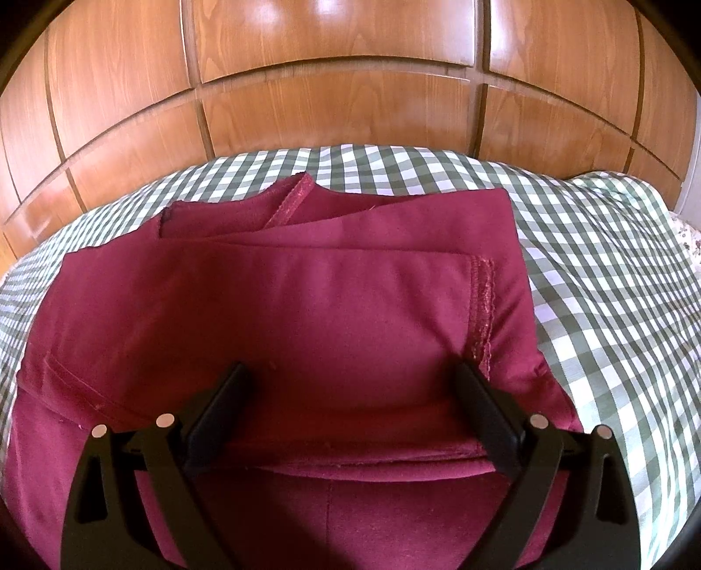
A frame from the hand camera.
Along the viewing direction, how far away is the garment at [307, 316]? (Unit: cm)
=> 12.1 cm
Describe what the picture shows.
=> Two black gripper fingers press into folded maroon fabric lying on a green-and-white checked cover, with a curved wooden panel behind.
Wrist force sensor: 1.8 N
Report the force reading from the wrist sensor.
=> The wrist force sensor reads 1.8 N.
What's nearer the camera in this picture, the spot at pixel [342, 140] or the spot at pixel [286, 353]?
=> the spot at pixel [286, 353]
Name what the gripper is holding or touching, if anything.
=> Maroon fabric
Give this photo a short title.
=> Folded maroon fabric on a bed
